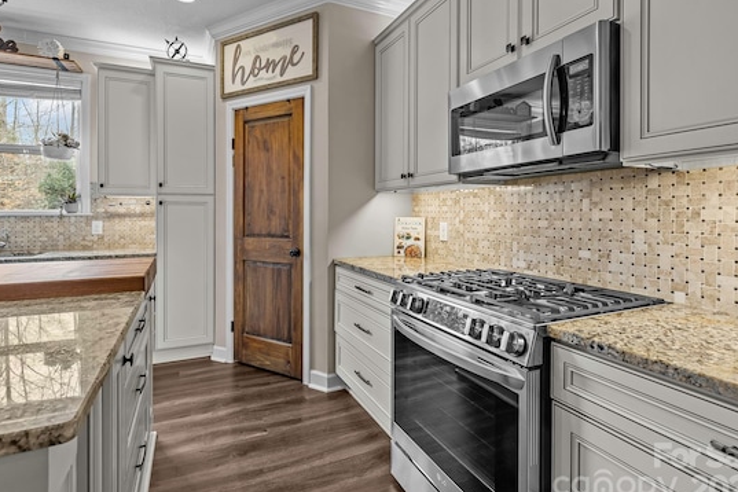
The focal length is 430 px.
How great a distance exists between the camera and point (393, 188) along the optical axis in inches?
115

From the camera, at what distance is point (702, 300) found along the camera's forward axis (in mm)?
1543

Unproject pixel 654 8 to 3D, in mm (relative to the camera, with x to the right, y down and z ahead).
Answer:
(880, -733, 1330)

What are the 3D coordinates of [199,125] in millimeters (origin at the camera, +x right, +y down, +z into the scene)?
(-1450, -1031, 3603)

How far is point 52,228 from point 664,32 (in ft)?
14.5

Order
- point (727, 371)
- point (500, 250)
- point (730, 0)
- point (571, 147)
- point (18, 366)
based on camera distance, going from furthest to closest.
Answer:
point (500, 250)
point (571, 147)
point (730, 0)
point (727, 371)
point (18, 366)

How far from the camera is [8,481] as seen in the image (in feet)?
1.95

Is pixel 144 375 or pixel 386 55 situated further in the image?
pixel 386 55

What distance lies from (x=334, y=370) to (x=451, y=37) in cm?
227

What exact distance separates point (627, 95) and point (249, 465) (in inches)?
88.8

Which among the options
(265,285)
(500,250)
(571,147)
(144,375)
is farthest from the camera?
(265,285)

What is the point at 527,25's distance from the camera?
1770 mm

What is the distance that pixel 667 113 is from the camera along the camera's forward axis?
4.34 feet

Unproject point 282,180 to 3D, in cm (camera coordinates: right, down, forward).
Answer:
(-67, -50, 327)

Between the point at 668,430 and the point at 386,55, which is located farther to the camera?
the point at 386,55

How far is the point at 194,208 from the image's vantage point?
3605mm

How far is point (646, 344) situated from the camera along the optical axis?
1.13 metres

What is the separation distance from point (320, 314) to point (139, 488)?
1.57 m

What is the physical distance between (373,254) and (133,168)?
222 cm

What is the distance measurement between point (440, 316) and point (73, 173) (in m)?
3.78

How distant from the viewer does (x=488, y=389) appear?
146 centimetres

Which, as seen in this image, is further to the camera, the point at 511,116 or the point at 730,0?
the point at 511,116

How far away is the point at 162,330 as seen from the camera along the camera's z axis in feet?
11.6
